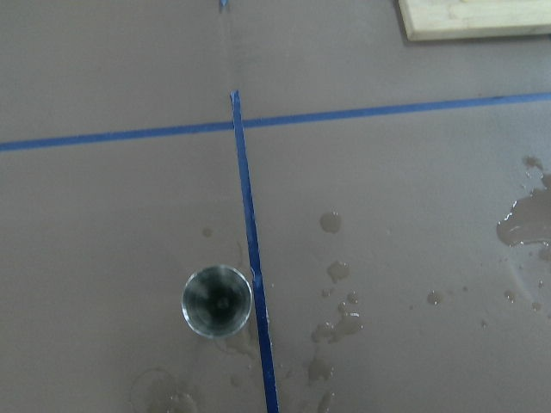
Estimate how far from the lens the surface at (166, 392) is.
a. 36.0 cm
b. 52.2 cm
a. 36.0 cm
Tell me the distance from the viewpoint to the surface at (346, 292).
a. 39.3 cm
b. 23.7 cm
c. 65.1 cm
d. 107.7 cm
a. 39.3 cm
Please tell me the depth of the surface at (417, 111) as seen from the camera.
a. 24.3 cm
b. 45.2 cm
b. 45.2 cm
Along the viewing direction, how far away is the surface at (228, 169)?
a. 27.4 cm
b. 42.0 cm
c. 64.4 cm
b. 42.0 cm
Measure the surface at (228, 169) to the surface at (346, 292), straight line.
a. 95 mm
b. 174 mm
b. 174 mm
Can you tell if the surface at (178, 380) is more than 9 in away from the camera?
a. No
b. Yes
b. Yes
